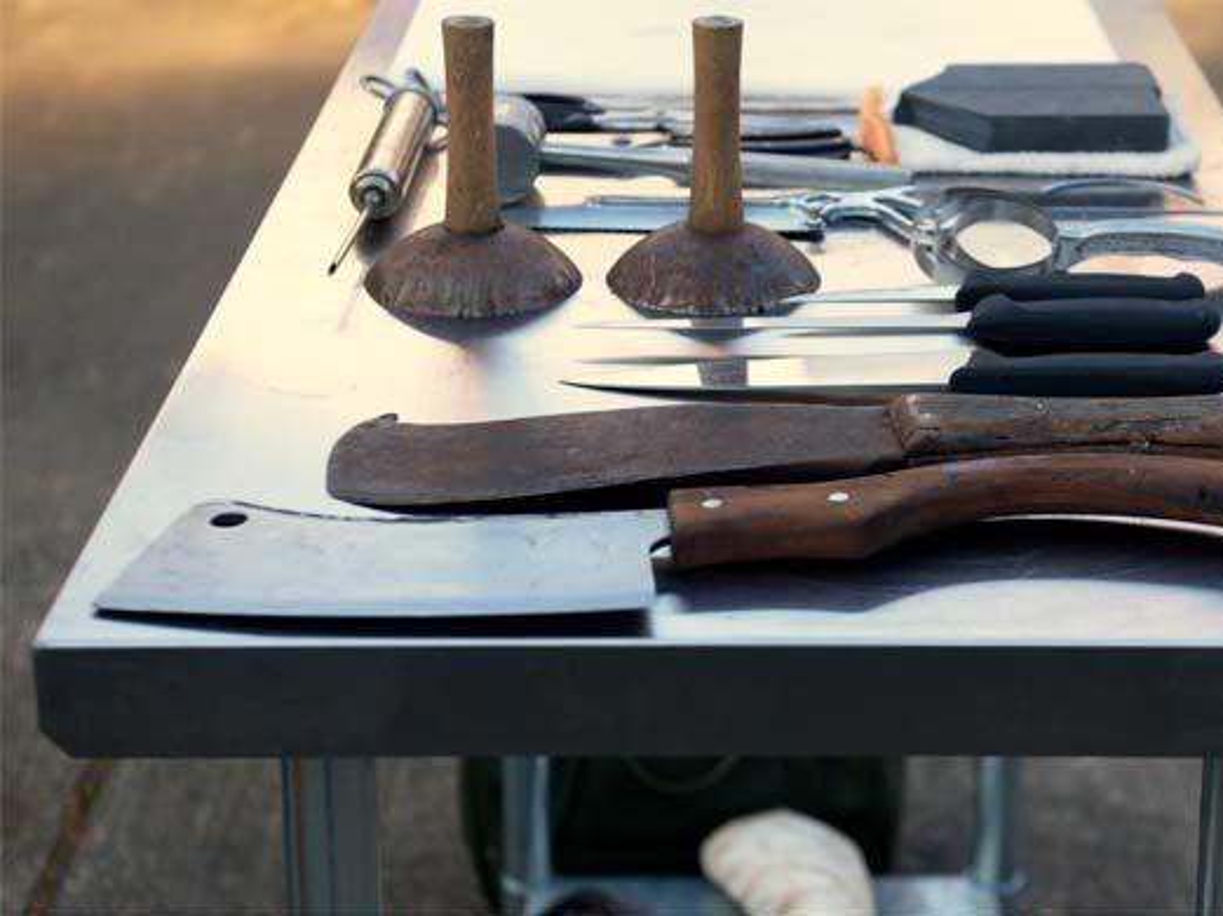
Operator: length the black sharpening stone please
(Unit: metres)
Robot: close to 0.16 m
Operator: I need to know which is nearer the camera, the meat cleaver at 698,541 or the black sharpening stone.
Robot: It's the meat cleaver.
Operator: How long is the rusty knife blade at 602,454, measured along its longest visible side in metres?
Robot: Somewhere around 0.26 m.
Operator: Estimate depth: the wooden knife handle at 1005,494. (Unit: metres)
Robot: Approximately 1.56 m.
